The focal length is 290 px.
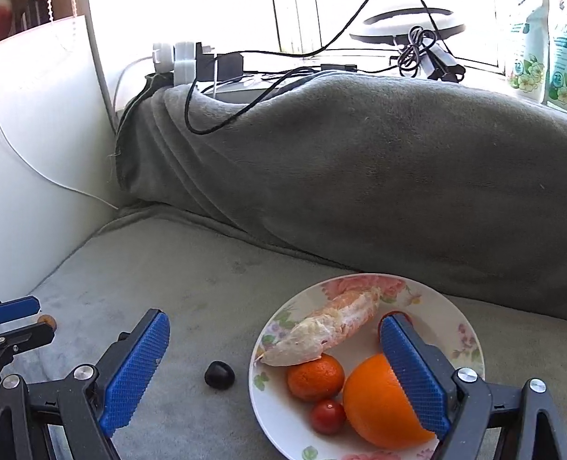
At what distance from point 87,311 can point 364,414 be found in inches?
13.07

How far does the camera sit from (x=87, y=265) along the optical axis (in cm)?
36.6

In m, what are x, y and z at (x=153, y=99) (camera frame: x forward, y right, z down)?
(0.334, -0.176, -0.181)

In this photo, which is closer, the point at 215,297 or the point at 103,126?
the point at 215,297

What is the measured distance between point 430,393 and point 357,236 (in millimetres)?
221

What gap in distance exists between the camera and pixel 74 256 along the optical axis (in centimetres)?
38.6

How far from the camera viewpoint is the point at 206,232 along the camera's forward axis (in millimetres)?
396

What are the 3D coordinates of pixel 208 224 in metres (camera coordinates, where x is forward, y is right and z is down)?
(0.404, -0.108, -0.008)

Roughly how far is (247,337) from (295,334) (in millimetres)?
88

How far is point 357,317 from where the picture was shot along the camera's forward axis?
0.624 feet

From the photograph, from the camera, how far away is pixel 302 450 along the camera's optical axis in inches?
5.59

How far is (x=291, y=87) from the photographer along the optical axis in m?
0.23

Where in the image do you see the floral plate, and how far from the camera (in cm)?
(448,315), 20.7 cm

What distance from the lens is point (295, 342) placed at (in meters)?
0.18

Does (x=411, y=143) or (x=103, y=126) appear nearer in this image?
(x=411, y=143)

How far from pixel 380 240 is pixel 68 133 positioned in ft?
1.60

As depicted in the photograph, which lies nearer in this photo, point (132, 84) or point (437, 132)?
point (437, 132)

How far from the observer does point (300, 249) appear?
0.33 meters
